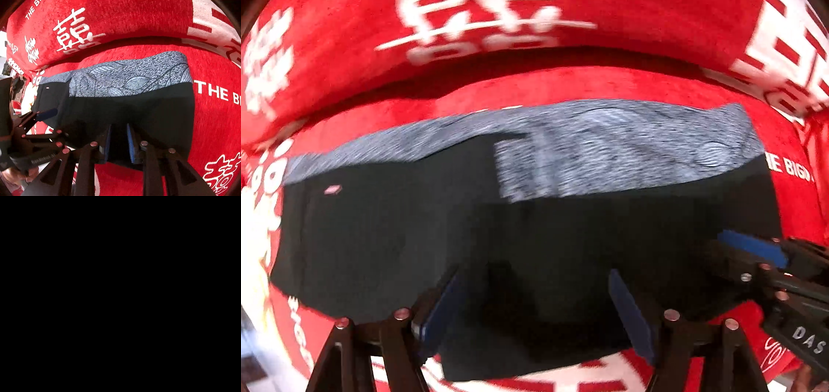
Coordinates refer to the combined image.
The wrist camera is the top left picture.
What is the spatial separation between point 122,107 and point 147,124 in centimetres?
4.8

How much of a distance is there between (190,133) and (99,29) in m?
0.260

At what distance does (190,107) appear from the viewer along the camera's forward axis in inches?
3.90

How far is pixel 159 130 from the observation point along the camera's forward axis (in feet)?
0.357

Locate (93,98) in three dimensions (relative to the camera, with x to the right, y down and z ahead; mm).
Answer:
(-47, -7, 172)

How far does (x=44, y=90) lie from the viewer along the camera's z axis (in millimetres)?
296

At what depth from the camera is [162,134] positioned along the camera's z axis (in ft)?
0.346

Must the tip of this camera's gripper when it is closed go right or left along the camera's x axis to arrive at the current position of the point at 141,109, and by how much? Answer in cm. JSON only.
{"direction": "right", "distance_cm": 3.1}

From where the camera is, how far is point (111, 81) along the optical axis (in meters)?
0.160

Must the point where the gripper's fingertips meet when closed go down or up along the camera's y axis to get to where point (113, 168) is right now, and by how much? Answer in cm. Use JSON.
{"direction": "down", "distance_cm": 8.7}

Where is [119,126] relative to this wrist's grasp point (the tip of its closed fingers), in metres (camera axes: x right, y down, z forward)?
(0.000, -0.002, 0.006)

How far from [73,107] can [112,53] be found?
0.513 ft

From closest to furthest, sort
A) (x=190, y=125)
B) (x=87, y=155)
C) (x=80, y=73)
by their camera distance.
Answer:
(x=87, y=155), (x=190, y=125), (x=80, y=73)

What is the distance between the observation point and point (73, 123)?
179 mm

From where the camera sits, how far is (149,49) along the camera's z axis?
16.6 centimetres

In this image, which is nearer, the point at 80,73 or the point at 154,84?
the point at 154,84

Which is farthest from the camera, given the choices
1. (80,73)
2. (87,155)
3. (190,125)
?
(80,73)

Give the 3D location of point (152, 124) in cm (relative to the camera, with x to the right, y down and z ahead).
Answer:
(4.5, 2.9, 11.6)

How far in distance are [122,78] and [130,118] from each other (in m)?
0.069

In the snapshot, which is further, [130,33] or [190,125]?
[130,33]

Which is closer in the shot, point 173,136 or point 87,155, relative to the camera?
point 87,155

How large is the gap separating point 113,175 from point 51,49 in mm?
423

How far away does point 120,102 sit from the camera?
0.146 m

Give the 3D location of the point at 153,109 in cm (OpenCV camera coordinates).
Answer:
(4.8, 0.9, 12.1)

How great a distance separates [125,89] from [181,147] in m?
0.120

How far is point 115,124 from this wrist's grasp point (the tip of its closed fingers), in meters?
0.011

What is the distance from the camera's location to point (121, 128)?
133mm
